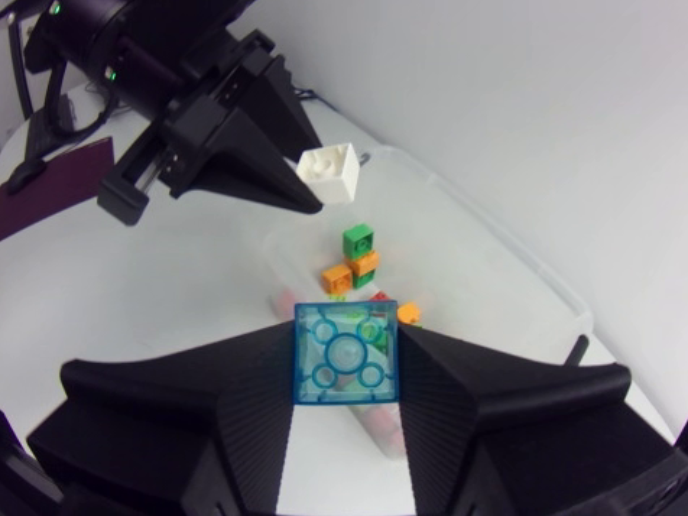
Quick one: the spot at pixel [171, 444] nearer the lens than the spot at pixel [288, 52]? Yep.
How far into the scene is the spot at pixel [619, 243], counting from the camera? Answer in cm. The spot at pixel [619, 243] sits about 36.1 centimeters away.
In this image, which is closer: the spot at pixel [444, 172] or the spot at pixel [315, 220]? That would be the spot at pixel [315, 220].
How much distance separates the camera from the spot at pixel [628, 286]? Answer in cm. Approximately 36.4 centimeters.
